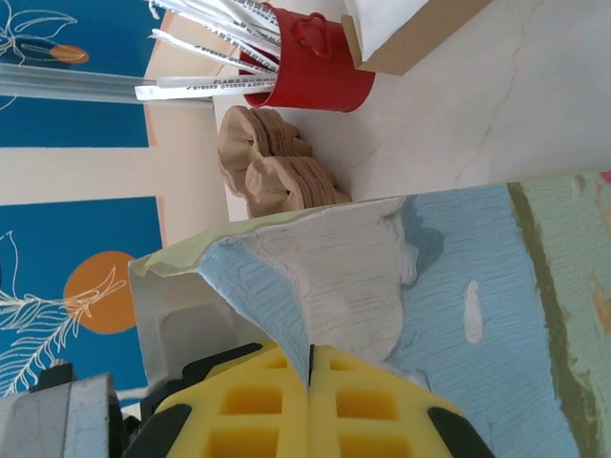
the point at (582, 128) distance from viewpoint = 24.2 centimetres
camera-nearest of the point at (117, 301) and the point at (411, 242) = the point at (411, 242)
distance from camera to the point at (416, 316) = 13.3 centimetres
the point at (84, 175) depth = 74.3 centimetres
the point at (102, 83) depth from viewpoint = 75.9 centimetres
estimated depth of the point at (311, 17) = 34.9 centimetres
